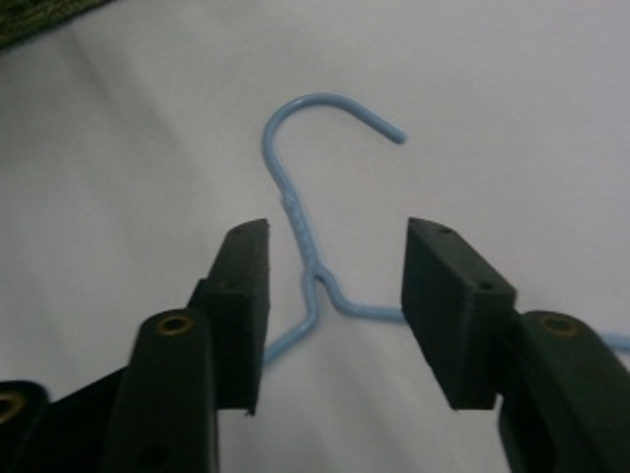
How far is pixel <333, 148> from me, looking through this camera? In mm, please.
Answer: ~186 millimeters.
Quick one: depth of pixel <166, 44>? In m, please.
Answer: ~0.219 meters.
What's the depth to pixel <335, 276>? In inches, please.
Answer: ~6.4 inches.
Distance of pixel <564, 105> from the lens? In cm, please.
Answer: ~18.6 centimeters.
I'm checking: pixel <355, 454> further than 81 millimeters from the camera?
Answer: Yes.
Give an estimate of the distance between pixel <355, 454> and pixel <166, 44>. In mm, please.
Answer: ~209 millimeters.
